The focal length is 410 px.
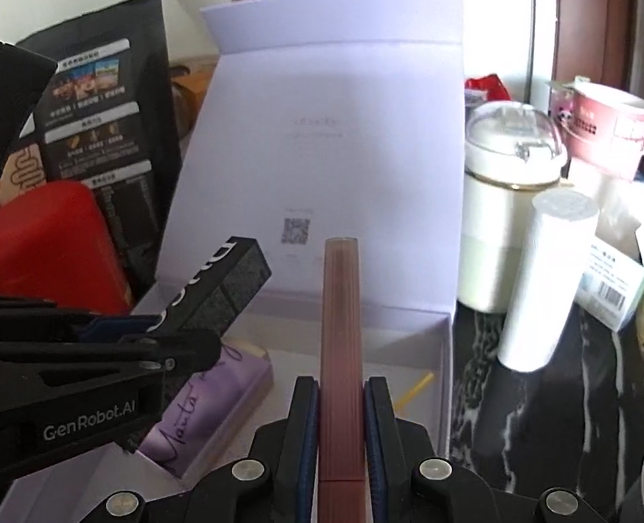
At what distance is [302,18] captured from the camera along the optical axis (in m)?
0.307

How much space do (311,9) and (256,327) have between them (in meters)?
0.260

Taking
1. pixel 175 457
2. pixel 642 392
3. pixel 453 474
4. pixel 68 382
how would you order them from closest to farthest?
pixel 453 474 → pixel 68 382 → pixel 175 457 → pixel 642 392

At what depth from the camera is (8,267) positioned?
0.657 feet

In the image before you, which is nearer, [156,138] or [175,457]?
[175,457]

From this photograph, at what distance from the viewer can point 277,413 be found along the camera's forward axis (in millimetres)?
263

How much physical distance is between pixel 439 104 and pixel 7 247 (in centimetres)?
31.2

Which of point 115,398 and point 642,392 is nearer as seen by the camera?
point 115,398

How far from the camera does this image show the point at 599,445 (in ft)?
0.695

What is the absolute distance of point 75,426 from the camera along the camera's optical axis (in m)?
0.081

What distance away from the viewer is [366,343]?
283 millimetres

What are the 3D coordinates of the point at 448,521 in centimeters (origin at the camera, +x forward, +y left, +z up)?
(6.0, -2.2, -4.5)

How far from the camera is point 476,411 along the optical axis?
0.253m

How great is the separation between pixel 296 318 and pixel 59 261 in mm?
165

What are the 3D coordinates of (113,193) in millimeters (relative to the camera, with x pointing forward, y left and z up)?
(305, 170, 56)

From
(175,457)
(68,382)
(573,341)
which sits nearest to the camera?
(68,382)

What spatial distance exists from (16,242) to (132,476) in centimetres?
16.5

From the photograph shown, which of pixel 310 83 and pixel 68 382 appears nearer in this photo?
pixel 68 382

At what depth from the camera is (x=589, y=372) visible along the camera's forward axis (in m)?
0.264

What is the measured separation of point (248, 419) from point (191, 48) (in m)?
0.483

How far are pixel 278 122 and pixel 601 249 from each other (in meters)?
0.284

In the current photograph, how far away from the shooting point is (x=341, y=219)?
11.04 inches

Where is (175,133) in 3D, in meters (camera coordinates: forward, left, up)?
(0.311, 0.120, 0.104)
